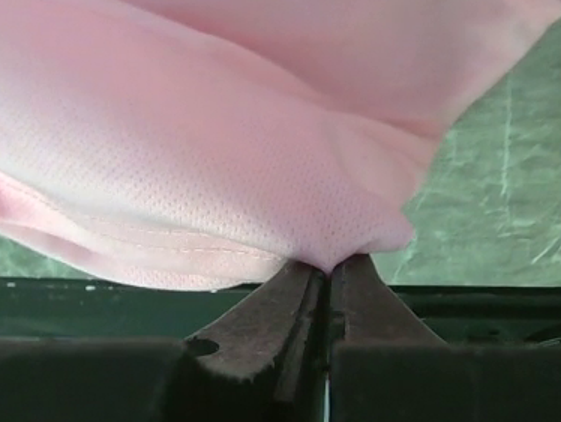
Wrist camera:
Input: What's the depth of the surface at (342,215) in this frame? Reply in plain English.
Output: Relative to the camera, the surface at (342,215) sits at a depth of 12.5 centimeters.
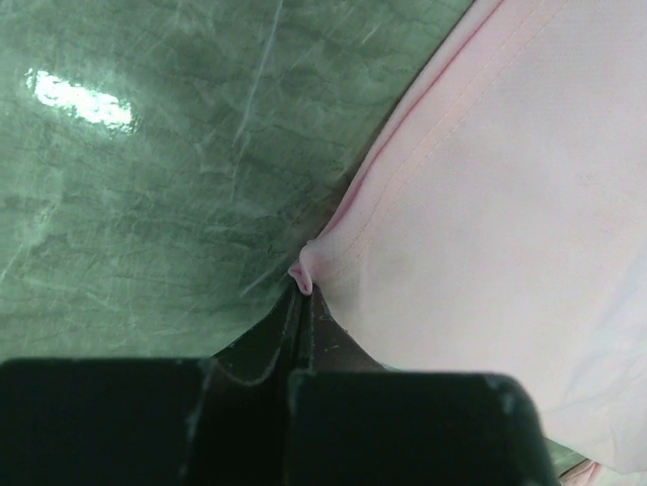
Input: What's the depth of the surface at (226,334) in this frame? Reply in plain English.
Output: Relative to the camera, the surface at (226,334) sits at a depth of 15.6 centimeters.
